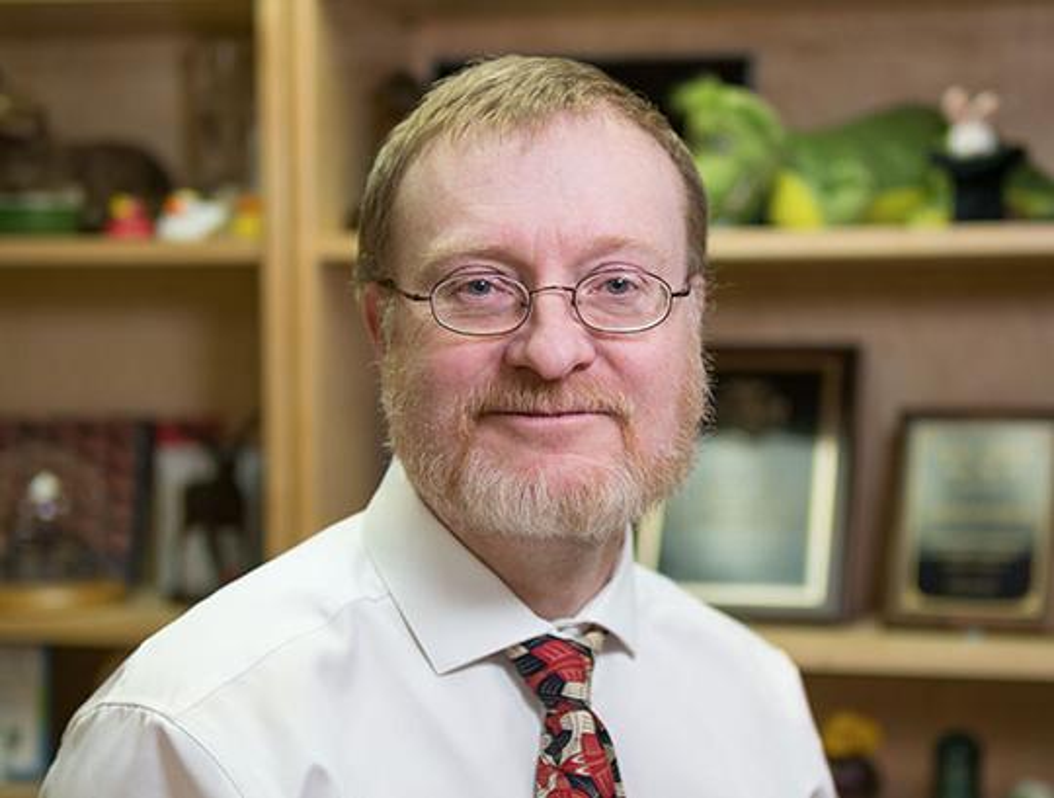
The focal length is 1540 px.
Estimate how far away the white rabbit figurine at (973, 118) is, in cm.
200.0
